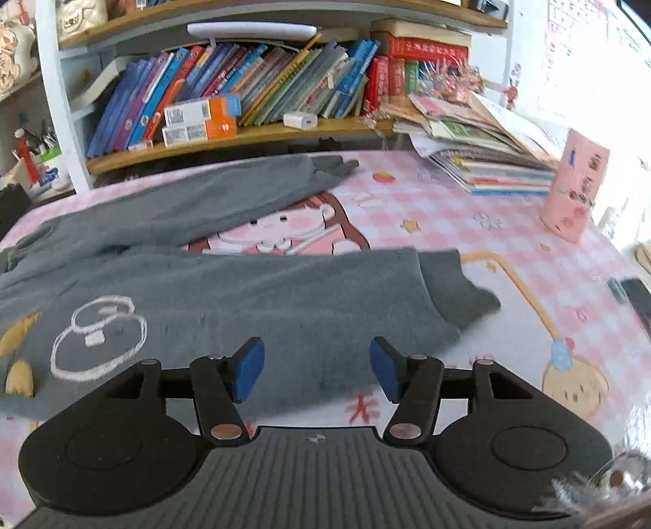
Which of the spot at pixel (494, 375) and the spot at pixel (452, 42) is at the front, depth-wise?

the spot at pixel (494, 375)

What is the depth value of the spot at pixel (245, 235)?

approximately 34.8 centimeters

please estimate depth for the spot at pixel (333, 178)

approximately 42.6 centimeters

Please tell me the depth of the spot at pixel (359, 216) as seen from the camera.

approximately 37.4 centimeters

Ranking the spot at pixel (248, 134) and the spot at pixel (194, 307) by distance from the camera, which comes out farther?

the spot at pixel (248, 134)

